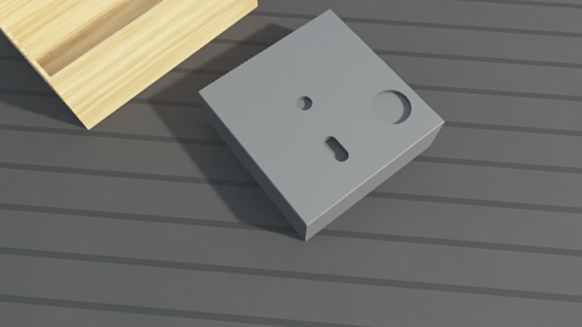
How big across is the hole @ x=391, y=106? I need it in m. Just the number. 0.021
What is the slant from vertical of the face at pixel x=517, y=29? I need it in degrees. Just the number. 90
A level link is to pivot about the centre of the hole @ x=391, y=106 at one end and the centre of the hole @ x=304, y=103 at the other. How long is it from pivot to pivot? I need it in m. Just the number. 0.046
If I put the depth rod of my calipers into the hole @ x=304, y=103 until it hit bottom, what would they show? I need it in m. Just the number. 0.003
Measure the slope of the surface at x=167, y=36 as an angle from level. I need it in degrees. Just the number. 90
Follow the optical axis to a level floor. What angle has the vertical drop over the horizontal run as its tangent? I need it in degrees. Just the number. 67
